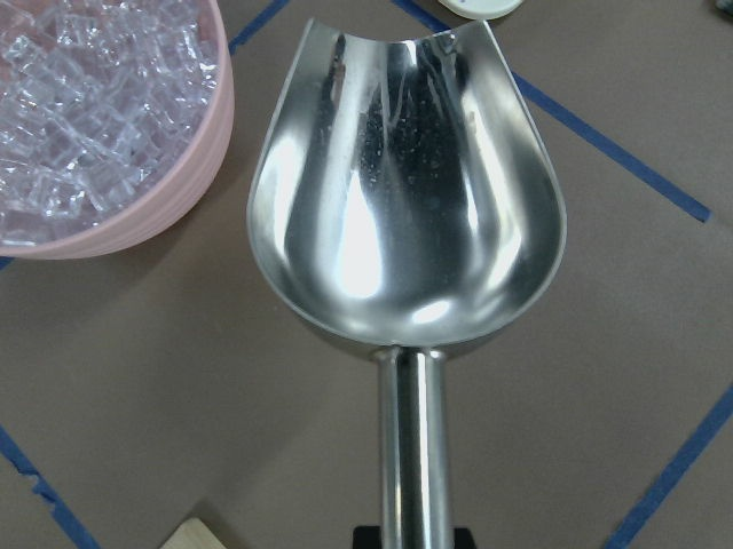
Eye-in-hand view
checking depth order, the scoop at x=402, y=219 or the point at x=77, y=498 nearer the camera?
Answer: the scoop at x=402, y=219
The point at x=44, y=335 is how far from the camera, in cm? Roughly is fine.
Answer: roughly 35 cm
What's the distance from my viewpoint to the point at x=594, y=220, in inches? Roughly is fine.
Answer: roughly 13 in
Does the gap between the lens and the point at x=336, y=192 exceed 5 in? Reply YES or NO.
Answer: YES
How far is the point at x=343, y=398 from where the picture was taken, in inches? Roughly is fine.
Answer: roughly 13 in
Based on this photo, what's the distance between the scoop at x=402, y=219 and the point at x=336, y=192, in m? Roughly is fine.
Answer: roughly 0.03 m
